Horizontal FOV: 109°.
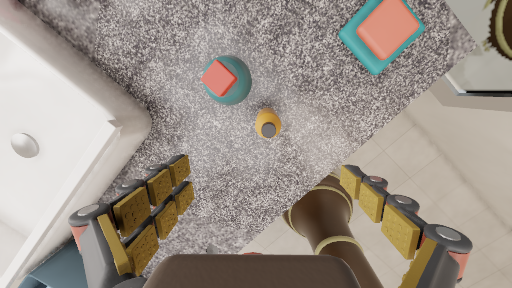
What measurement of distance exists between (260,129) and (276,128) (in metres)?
0.03

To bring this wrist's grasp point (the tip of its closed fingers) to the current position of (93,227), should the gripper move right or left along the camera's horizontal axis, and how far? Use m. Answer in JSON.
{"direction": "left", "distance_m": 0.074}

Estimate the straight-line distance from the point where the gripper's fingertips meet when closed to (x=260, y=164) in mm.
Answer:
340

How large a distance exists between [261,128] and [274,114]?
0.178 ft

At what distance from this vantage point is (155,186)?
0.383 feet

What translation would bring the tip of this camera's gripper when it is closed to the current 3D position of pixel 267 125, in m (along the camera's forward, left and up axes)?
(0.147, -0.012, 0.060)

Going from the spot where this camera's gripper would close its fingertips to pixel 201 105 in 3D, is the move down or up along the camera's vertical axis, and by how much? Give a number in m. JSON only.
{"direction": "up", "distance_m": 0.126}

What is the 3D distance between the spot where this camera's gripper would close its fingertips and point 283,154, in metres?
0.34

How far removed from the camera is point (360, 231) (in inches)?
61.73

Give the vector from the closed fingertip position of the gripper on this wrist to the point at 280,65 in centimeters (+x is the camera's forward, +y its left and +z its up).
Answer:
(26.8, -5.0, 21.3)

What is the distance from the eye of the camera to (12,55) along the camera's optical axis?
0.44 meters

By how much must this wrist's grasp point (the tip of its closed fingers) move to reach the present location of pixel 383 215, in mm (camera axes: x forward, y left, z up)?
(-61, -65, -12)

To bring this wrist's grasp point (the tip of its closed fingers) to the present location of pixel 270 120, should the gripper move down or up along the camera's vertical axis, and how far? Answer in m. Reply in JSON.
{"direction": "up", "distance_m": 0.072}

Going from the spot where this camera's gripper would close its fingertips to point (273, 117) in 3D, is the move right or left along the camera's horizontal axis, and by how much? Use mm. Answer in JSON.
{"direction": "right", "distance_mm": 26}

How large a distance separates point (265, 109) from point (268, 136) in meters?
0.12

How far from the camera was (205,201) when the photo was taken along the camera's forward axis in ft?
1.79

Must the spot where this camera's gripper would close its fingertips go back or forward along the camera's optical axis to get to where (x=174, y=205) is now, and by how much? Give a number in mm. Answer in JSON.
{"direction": "back", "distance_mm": 27}

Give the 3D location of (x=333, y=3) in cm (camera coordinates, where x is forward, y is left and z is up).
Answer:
(39.6, -16.6, 30.1)

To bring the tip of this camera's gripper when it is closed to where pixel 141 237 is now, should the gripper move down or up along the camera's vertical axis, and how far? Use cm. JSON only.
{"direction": "down", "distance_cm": 2.5}

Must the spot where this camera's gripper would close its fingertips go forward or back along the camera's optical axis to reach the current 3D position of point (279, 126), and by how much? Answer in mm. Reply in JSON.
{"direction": "forward", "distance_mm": 188}
